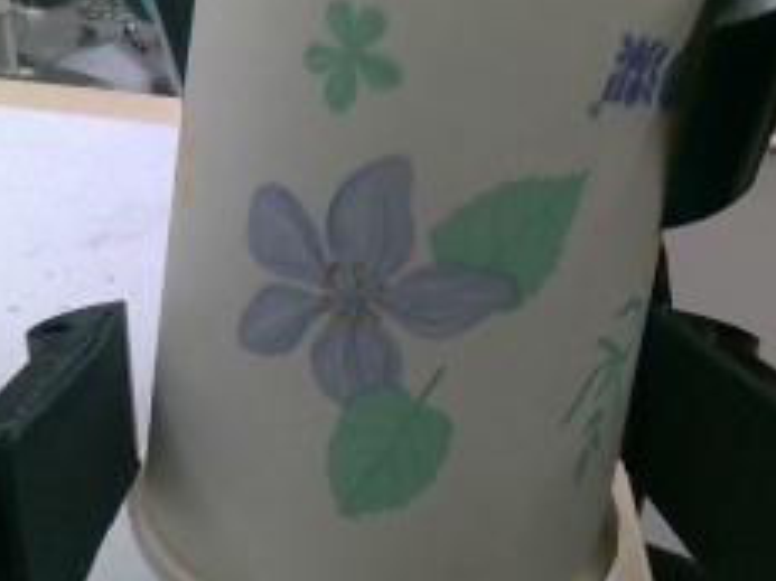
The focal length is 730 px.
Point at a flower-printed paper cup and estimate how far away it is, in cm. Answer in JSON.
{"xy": [411, 256], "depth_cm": 6.5}
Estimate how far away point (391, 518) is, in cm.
7.3
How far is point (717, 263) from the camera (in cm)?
151.6
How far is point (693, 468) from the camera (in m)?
0.083
